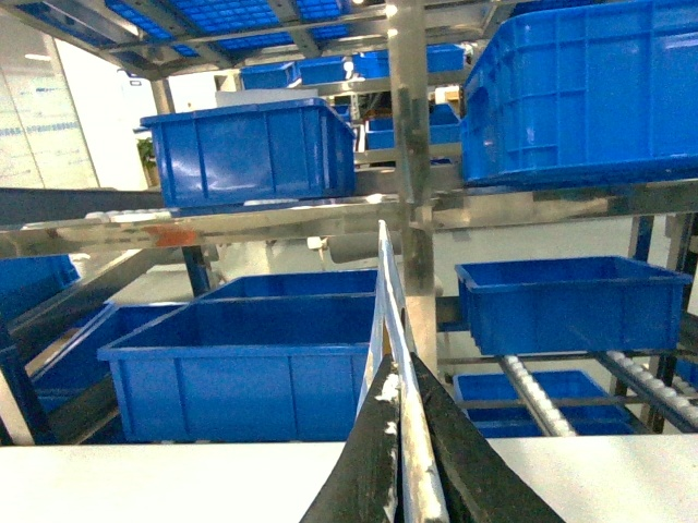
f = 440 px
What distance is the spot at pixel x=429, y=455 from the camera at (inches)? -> Approximately 3 inches.
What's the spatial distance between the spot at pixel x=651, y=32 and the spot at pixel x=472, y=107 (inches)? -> 9 inches
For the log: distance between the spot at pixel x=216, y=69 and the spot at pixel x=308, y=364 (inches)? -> About 32 inches.
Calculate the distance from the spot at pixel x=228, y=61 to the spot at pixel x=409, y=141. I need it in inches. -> Just about 31 inches.
